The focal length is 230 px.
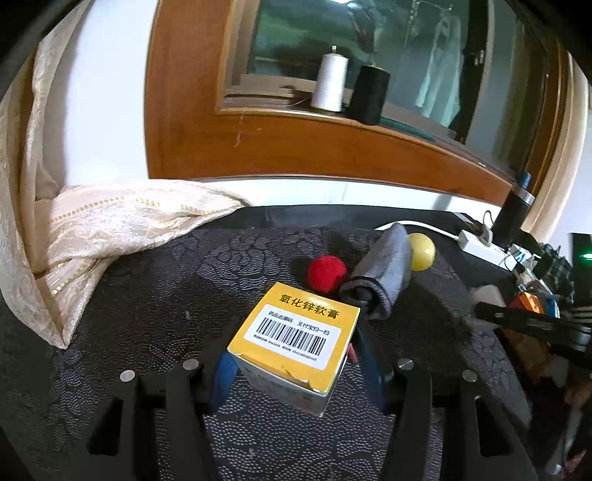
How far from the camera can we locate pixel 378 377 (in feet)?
0.227

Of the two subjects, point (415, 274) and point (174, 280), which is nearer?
point (174, 280)

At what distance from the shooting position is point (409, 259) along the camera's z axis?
0.239m

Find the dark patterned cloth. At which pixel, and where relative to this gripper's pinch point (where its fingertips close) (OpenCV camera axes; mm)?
(167, 296), offset (-137, 3, 77)

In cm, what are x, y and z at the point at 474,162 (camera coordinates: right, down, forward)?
(52.4, -29.3, 48.4)

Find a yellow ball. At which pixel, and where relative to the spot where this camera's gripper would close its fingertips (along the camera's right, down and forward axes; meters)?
[422,252], offset (0.167, -0.046, 0.147)

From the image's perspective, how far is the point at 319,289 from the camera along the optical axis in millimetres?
232

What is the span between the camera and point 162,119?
22.9cm

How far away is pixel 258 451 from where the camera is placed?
0.121m

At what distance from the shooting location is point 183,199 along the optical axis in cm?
28.4

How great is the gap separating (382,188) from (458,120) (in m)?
0.474

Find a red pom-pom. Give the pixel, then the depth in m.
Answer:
(328, 276), 0.226 m

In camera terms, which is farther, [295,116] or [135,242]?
[295,116]

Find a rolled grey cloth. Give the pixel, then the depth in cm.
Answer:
[381,278], 20.1 cm

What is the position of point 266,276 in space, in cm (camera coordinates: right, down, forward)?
(-3.6, 1.8, 25.2)

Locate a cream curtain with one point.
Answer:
(93, 229)

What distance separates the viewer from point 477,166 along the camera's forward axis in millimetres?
471

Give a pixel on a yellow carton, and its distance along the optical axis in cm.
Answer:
(300, 315), 9.1 cm

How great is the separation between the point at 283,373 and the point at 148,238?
0.261 metres

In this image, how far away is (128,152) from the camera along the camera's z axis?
24.4cm

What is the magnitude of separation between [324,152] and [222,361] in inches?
13.87

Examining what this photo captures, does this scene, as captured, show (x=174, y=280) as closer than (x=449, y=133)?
Yes

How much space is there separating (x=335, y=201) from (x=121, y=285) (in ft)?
1.242
